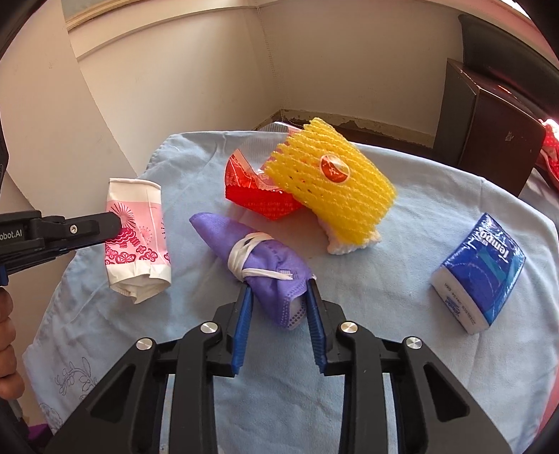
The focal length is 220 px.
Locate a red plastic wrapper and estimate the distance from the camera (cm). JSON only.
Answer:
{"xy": [256, 191], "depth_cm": 14.7}

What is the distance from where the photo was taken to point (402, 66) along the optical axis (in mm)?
701

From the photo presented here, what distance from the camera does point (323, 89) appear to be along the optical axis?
3.420 ft

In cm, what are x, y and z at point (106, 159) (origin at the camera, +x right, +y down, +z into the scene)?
(-43.3, -17.2, 40.7)

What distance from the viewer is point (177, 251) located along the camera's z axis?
0.17m

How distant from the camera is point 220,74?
0.82 meters

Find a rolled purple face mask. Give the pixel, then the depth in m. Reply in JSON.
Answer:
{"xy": [256, 253], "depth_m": 0.126}

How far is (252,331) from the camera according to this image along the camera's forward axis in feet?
0.40

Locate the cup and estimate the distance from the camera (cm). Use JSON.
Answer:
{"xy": [137, 237], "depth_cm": 13.2}

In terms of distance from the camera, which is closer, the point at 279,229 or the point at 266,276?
the point at 266,276

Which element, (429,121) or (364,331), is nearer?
(364,331)

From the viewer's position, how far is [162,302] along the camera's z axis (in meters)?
0.14

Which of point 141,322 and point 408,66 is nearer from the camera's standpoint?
point 141,322

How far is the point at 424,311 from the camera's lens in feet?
0.35

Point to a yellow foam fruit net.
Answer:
[334, 184]

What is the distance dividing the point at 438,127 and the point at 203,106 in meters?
1.12

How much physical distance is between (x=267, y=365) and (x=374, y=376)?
76 mm

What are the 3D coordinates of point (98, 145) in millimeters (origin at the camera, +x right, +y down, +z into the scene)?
(-441, -202, 372)

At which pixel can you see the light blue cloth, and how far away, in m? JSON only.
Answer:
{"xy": [384, 280], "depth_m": 0.127}

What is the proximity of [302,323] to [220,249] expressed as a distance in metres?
0.07

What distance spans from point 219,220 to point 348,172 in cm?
8.9

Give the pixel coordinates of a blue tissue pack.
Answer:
[480,273]

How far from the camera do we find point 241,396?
0.318ft
